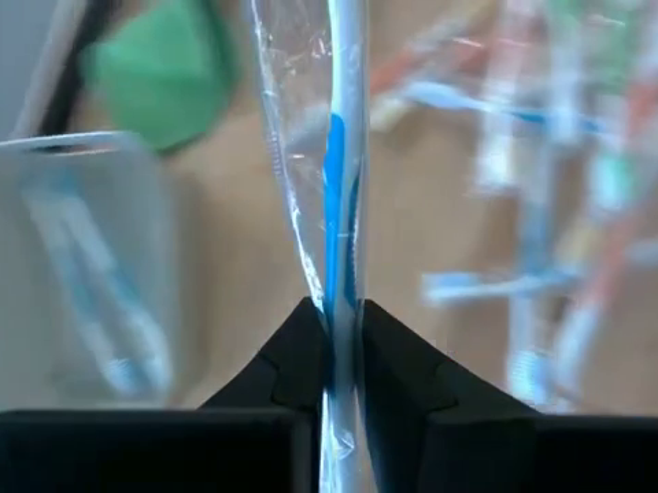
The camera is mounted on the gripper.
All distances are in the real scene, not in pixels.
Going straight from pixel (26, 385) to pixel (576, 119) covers 40.5 cm.
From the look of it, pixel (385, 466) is 7.5 cm from the camera.
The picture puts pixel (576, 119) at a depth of 27.1 cm.
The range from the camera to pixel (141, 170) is 29.0 cm.
